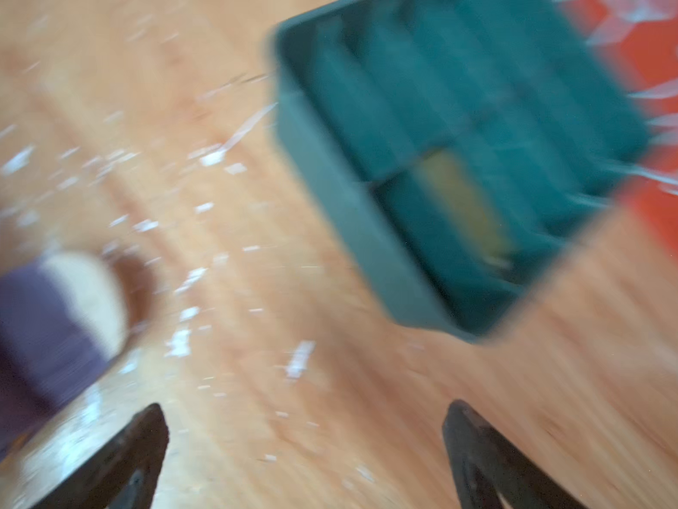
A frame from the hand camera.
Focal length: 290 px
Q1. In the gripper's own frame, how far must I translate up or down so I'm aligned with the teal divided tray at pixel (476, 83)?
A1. 9.6 cm up

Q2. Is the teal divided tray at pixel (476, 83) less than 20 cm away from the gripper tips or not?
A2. nope

